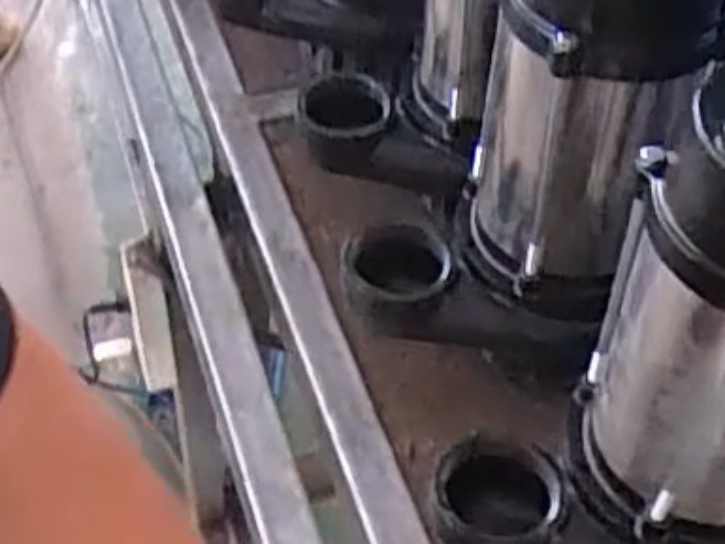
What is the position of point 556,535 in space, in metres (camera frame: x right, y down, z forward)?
(0.109, 0.147, 0.631)

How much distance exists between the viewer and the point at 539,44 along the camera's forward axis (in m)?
0.613

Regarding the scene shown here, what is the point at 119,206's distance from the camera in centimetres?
220.4

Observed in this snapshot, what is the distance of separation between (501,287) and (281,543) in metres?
0.218

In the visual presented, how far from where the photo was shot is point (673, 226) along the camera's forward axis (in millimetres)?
503

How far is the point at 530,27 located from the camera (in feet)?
2.001

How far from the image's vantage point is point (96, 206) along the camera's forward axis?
225.3cm

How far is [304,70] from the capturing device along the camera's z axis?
1007mm

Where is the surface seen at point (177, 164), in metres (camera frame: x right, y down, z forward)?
(-0.158, -0.092, 0.970)

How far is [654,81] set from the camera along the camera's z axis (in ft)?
2.002

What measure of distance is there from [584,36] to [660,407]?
199 millimetres

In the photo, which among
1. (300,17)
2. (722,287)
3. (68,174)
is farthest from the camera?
(68,174)

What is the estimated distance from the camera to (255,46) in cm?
102.1

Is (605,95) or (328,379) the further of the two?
(328,379)

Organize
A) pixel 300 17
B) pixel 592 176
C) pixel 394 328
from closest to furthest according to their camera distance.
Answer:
pixel 592 176
pixel 394 328
pixel 300 17

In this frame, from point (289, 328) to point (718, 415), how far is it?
0.374 metres

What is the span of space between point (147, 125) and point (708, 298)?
0.625 meters

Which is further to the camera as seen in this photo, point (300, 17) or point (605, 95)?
point (300, 17)

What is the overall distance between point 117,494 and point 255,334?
0.481 m

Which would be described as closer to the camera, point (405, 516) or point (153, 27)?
point (405, 516)

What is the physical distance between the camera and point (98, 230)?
7.450 ft

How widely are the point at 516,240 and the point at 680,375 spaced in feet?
0.771

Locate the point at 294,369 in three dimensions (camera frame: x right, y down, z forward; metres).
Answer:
(-0.049, 0.071, 0.829)
